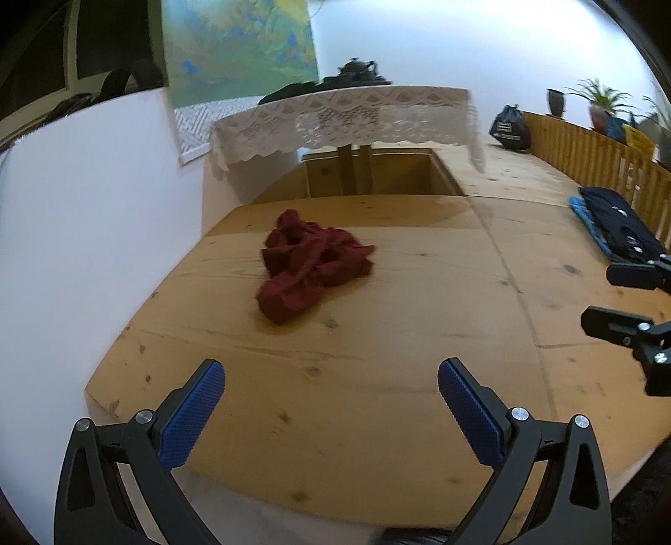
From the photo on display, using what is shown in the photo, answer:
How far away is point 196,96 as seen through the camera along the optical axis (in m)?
0.497

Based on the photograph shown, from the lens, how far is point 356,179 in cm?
93.1

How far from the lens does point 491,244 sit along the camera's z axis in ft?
1.378

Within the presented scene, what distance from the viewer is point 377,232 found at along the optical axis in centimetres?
49.8

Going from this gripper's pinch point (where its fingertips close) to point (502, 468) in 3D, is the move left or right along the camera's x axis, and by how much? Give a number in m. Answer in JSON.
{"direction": "right", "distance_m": 0.043}

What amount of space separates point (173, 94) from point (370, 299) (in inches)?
26.02

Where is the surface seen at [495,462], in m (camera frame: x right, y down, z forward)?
(0.048, 0.053, 0.052)

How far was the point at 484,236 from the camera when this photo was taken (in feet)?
1.454

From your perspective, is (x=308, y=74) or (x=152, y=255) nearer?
(x=152, y=255)

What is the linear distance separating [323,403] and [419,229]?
14.80 inches

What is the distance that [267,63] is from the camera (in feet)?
2.588

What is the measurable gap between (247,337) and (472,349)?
0.287 m

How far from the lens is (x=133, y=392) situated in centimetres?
27.2

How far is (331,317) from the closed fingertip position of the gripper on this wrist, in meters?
0.213

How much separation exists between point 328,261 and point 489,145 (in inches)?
55.89

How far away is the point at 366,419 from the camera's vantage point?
0.753 ft

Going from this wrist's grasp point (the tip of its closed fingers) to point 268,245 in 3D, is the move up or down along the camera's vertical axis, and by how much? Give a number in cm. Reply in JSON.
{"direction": "up", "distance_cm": 10.7}

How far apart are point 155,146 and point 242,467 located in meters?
0.613

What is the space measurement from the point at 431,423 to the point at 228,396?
223 millimetres

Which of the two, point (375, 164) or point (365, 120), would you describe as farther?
point (375, 164)

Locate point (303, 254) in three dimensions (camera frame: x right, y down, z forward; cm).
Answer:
(-4.3, -4.2, 37.9)

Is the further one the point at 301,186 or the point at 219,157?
the point at 301,186

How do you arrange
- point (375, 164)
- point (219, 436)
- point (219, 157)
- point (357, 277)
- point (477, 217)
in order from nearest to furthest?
point (219, 436), point (357, 277), point (477, 217), point (219, 157), point (375, 164)

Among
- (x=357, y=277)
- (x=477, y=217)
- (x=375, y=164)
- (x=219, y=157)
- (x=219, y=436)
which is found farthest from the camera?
(x=375, y=164)

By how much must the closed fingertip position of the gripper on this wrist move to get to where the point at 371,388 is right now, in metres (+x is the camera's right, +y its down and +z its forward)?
(0.040, 0.075, 0.125)

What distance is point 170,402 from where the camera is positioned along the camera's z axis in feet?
0.231

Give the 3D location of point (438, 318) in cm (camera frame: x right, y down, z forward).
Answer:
(13.4, 4.4, 31.3)
